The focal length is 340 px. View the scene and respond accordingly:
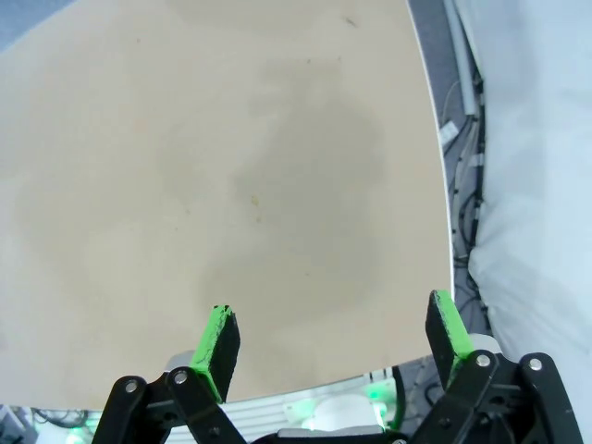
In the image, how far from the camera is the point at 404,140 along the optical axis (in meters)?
0.332

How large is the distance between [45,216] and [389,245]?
0.410 meters

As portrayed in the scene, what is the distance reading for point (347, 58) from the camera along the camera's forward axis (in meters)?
0.312

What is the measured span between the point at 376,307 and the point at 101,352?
1.185ft

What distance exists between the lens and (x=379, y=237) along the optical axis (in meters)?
0.354

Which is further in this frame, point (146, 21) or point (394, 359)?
point (394, 359)

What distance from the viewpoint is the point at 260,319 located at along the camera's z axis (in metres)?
0.369

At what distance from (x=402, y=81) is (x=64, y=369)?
58.3 centimetres

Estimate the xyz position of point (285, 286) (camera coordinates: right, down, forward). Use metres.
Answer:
(-0.017, 0.064, 0.361)

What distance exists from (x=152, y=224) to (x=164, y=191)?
0.040 metres

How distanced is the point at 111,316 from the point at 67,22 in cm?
36.2

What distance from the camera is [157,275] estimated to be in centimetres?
35.0

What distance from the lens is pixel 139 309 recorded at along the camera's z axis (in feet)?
1.176

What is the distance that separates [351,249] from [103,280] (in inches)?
11.45

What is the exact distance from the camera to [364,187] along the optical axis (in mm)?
340

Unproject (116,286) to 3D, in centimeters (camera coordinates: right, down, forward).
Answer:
(-21.7, 6.9, 35.1)

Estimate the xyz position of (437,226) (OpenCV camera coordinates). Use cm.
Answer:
(15.3, -0.2, 35.6)

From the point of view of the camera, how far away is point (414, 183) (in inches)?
13.57

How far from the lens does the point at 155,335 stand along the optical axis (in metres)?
0.367
